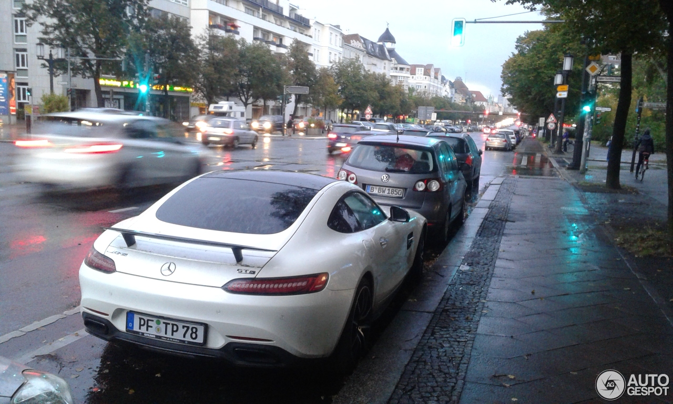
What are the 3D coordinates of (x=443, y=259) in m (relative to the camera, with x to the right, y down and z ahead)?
(1.52, 0.81, 8.36)

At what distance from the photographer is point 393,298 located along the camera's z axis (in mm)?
5992

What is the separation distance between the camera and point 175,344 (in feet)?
12.0

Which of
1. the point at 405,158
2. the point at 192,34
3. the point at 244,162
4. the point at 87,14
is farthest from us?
the point at 192,34

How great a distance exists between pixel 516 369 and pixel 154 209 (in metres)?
3.03

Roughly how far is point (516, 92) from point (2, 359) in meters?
58.9

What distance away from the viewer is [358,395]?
4.01 m

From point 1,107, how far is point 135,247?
37.2m

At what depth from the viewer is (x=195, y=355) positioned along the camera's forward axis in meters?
3.63

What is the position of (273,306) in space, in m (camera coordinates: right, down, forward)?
(-0.38, 0.63, 3.55)

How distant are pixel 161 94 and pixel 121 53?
15.4m

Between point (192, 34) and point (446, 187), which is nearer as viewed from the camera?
point (446, 187)

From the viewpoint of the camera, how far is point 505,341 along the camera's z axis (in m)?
5.08

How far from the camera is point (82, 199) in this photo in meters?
11.4

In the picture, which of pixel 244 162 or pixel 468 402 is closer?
pixel 468 402

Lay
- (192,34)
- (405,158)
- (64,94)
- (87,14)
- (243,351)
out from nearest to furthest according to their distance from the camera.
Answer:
(243,351) < (405,158) < (87,14) < (64,94) < (192,34)

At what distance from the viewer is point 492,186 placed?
61.2ft

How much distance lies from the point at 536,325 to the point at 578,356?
0.76 m

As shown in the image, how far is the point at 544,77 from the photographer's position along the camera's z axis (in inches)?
1857

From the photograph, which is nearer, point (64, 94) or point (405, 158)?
point (405, 158)

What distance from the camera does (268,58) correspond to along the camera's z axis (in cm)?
6241

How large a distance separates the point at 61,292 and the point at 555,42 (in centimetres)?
3741

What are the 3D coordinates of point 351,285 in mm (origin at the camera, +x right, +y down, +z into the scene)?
(105, 583, 4129)
